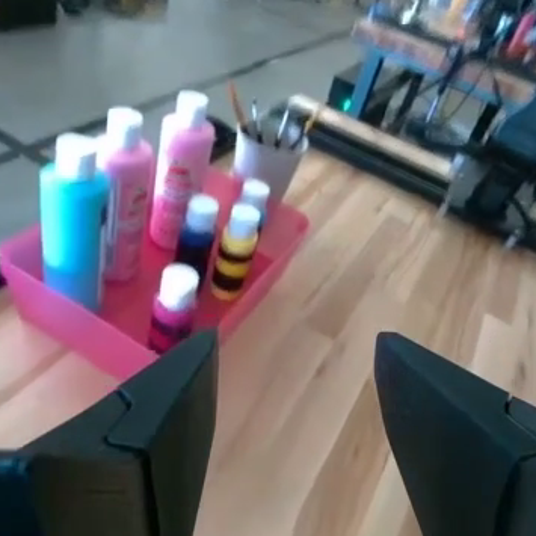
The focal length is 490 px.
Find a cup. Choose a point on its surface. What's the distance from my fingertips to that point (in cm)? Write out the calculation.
Where the fingertips would meet: pixel (300, 361), depth ≈ 11.0 cm
Cup: pixel (268, 157), depth ≈ 53.6 cm
Forward = object depth - fingertip depth = 53.6 - 11.0 = 42.6 cm
Right of the fingertips ≈ 0.4 cm
Down from the fingertips ≈ -14.8 cm
Total distance = √(forward² + right² + down²) = √(42.6² + 0.4² + (-14.8)²) = 45.1 cm
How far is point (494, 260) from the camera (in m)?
0.677
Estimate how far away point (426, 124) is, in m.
2.742
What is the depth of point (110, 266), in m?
0.459
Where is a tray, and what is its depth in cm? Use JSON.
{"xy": [106, 334], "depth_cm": 35.9}
